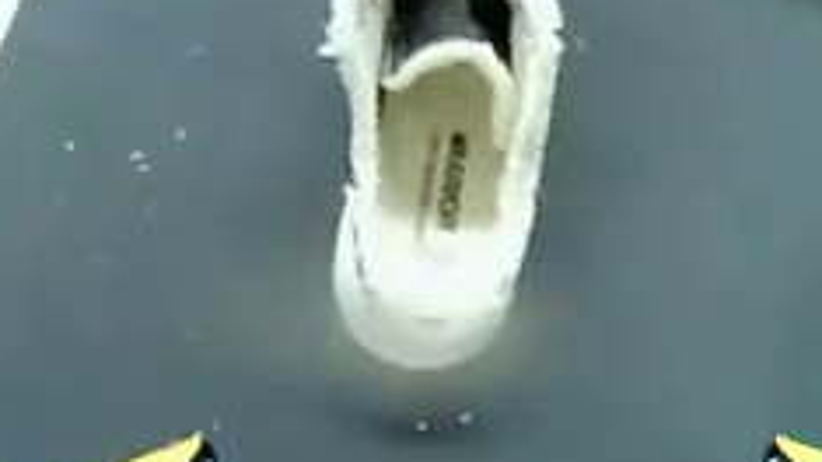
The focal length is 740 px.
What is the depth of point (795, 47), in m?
0.449
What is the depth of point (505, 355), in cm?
32.3
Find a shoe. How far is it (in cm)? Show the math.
Position in the image: (442, 47)
Opposite edges: (351, 117), (550, 117)
Span in pixels = 550 − 351 = 199 px
Physical span ≈ 7.7 cm
Distance = focal length × physical span / span in pixels = 740 × 7.7 / 199 = 28.6 cm
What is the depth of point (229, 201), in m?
0.326
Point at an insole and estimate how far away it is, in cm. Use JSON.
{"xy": [442, 162], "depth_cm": 32.8}
